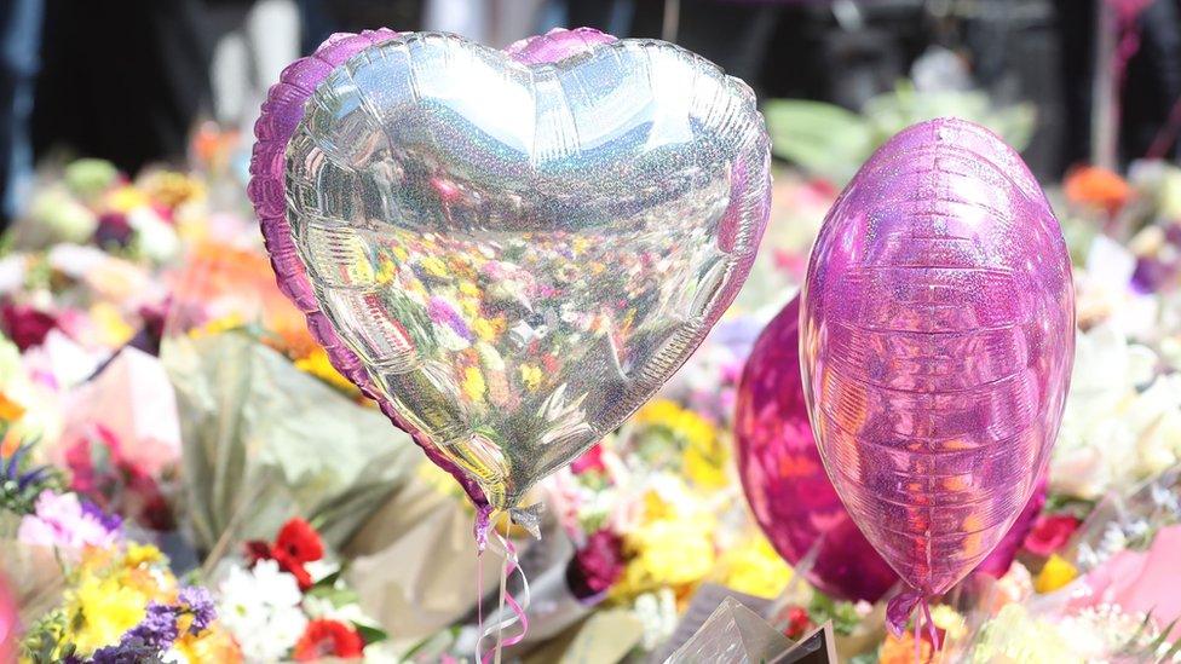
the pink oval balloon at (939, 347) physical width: 0.8 feet
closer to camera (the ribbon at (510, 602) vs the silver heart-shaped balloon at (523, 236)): the silver heart-shaped balloon
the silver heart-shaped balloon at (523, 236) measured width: 1.3 feet
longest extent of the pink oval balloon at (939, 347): 1.4 feet
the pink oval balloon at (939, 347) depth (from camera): 6.0 feet
